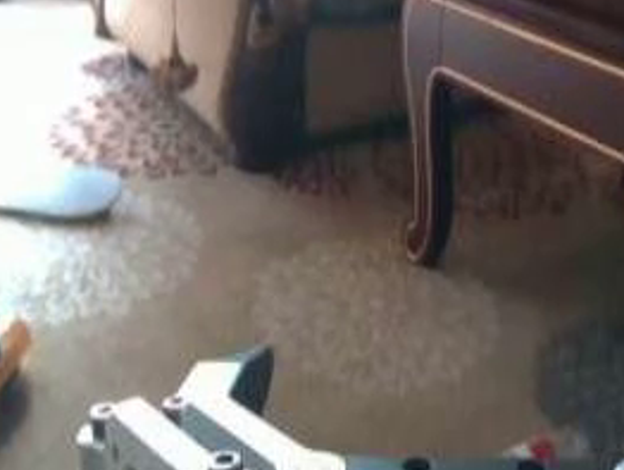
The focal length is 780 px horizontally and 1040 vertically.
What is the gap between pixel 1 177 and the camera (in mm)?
1788

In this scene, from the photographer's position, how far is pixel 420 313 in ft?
4.572

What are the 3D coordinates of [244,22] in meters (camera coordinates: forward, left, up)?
(1.739, 0.147, 0.356)

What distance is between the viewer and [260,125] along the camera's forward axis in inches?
71.69

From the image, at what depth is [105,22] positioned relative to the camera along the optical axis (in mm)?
2595

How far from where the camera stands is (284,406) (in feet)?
3.900

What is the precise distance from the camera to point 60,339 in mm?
1325

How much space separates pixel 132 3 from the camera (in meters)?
2.246

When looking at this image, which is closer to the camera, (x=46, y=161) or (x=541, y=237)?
(x=541, y=237)

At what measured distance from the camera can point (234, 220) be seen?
1.660 metres

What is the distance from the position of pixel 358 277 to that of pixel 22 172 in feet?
2.677

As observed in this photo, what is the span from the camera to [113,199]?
1.673 metres

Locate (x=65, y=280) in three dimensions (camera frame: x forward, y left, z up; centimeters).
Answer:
(147.3, 43.1, -5.5)

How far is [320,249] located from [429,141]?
283mm

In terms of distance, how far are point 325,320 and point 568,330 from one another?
42.8cm

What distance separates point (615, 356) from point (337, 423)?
49.4cm

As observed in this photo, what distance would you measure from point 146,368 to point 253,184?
23.39 inches

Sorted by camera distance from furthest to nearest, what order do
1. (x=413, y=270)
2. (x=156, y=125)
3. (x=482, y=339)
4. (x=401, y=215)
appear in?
(x=156, y=125) > (x=401, y=215) > (x=413, y=270) > (x=482, y=339)

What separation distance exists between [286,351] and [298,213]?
0.434 meters

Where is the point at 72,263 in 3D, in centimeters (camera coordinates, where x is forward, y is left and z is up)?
(151.3, 43.2, -3.4)

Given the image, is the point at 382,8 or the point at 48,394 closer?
the point at 48,394

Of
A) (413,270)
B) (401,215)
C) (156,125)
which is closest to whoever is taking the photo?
(413,270)

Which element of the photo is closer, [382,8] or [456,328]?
[456,328]
